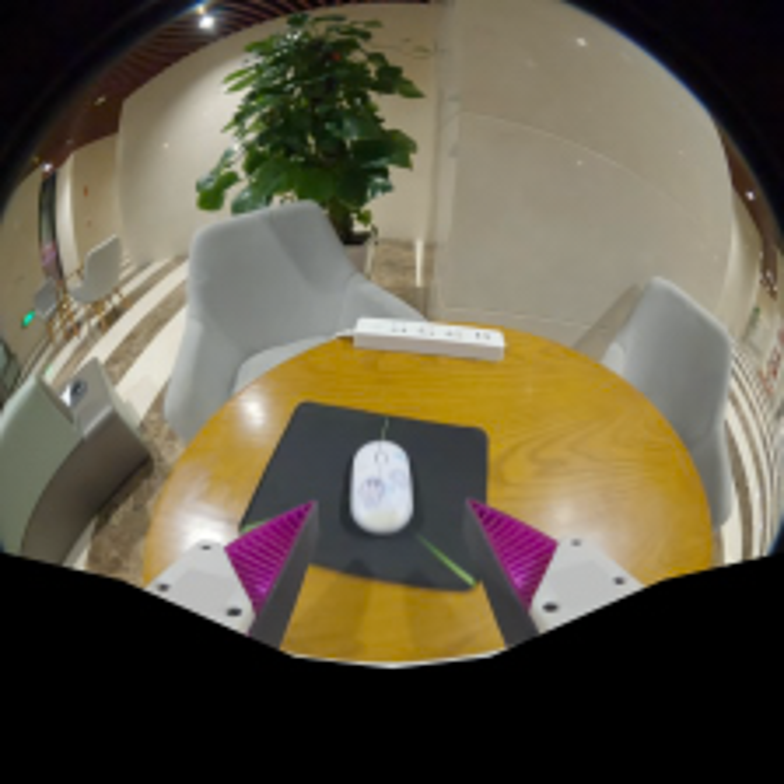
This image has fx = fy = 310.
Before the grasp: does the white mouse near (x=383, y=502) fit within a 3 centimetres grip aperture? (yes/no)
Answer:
no
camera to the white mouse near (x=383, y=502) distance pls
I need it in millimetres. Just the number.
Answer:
273
